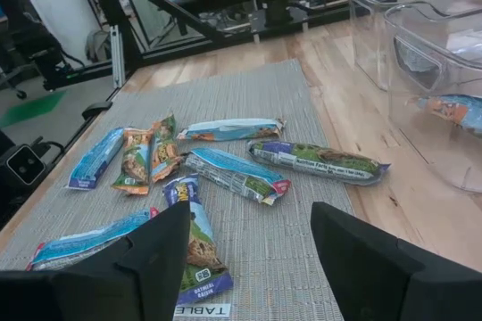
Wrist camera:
the bars L-R distance from jaws	0.002 meters left.
the bars distance along gripper axis	0.167 meters.
